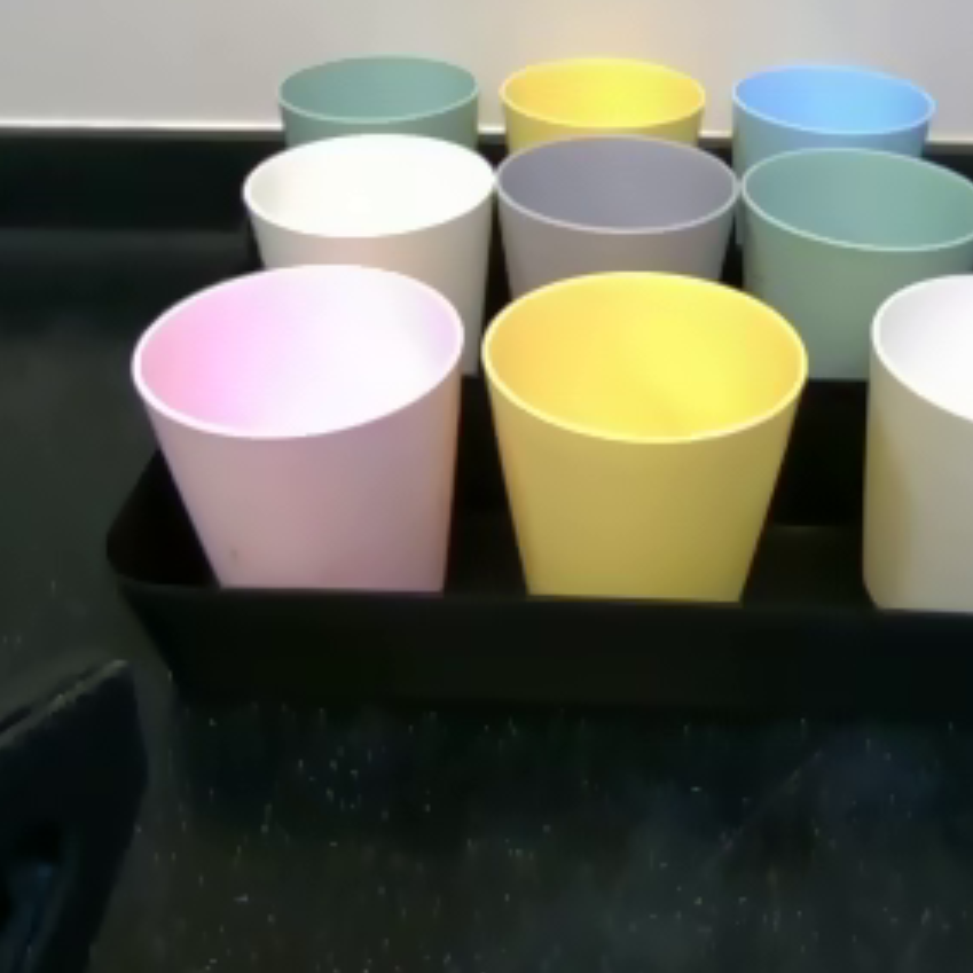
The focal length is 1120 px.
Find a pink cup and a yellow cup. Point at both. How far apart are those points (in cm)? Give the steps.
Pink cup: pixel (297, 366), depth ~ 28.1 cm
Yellow cup: pixel (641, 362), depth ~ 29.1 cm
Difference in the image plane ~ 8.7 cm
Depth difference = 29.1 - 28.1 = 1.0 cm
Straight-line distance = sqrt(difference in the image plane**2 + depth difference**2) = sqrt(8.7**2 + 1.0**2) = 8.8 cm
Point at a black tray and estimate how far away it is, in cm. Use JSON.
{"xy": [799, 651], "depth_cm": 25.9}
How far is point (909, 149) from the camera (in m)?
0.392
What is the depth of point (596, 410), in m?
0.293
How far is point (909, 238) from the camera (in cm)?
35.6
